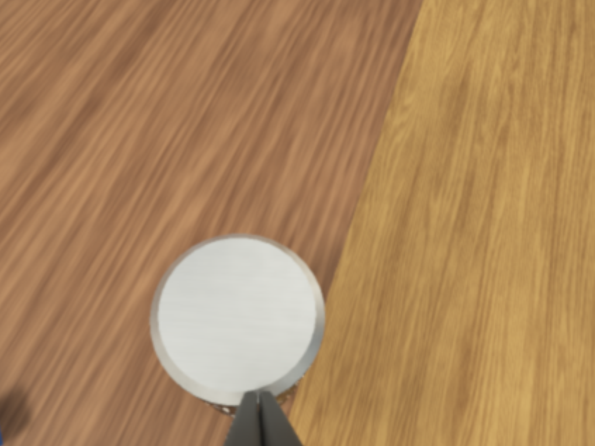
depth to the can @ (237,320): 0.149 meters
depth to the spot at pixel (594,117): 1.398 meters
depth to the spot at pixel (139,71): 0.368 meters
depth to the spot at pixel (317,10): 0.421 meters
